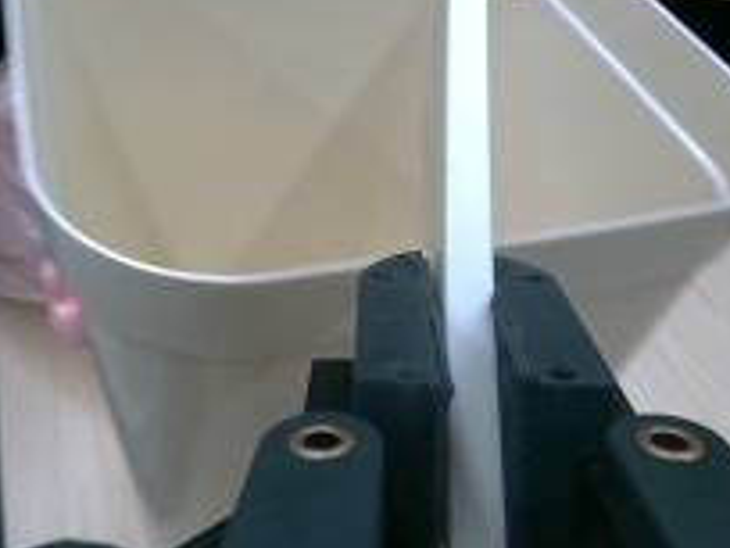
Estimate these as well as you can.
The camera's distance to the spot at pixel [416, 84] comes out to 31 cm.
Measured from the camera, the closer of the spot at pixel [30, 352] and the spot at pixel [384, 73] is the spot at pixel [384, 73].
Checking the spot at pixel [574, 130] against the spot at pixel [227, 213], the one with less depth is the spot at pixel [574, 130].
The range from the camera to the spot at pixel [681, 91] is 20 cm.
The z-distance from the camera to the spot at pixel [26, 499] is 40 cm.
